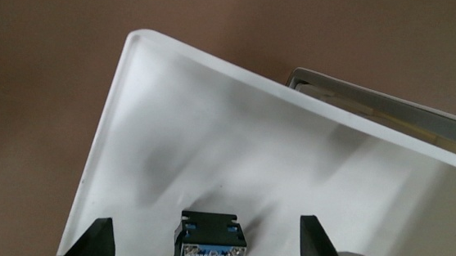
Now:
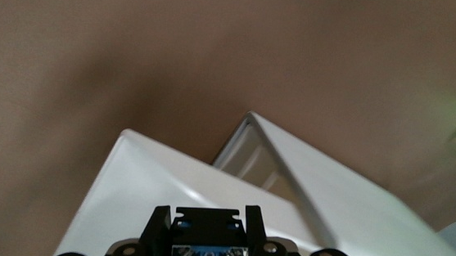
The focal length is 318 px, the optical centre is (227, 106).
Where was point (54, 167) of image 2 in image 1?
[67, 177]
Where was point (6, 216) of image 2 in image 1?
[17, 249]
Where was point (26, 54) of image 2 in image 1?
[14, 35]
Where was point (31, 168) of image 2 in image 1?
[40, 183]
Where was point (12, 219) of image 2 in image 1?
[26, 253]
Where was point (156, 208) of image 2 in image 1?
on the gripper
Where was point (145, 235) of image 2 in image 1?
on the gripper
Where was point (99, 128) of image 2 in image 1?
hidden
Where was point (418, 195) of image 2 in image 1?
out of view
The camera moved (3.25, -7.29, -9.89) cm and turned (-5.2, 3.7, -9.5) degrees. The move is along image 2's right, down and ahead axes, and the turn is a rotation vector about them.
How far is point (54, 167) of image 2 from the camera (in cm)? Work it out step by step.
Match in image 1: (67, 177)
Lens distortion: small
Without the rotation = (67, 177) rotated by (5.2, -3.7, 9.5) degrees = (35, 120)
Parallax in y = 120 - 167 = -47 px
Pixels from centre = 120 - 106 = 14 px
Depth = (focal length × move down - pixels from centre × move ahead) / parallax = (318 × (-7.29) - 14 × (-9.89)) / (-47) = (-2318.22 - (-138.46)) / (-47) = -2179.76 / (-47) = 46.4 cm
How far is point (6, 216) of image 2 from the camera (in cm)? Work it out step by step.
Match in image 1: (17, 249)
Lens distortion: small
Without the rotation = (17, 249) rotated by (5.2, -3.7, 9.5) degrees = (-26, 183)
Parallax in y = 183 - 216 = -33 px
Pixels from centre = 183 - 106 = 77 px
Depth = (focal length × move down - pixels from centre × move ahead) / parallax = (318 × (-7.29) - 77 × (-9.89)) / (-33) = (-2318.22 - (-761.53)) / (-33) = -1556.69 / (-33) = 47.2 cm
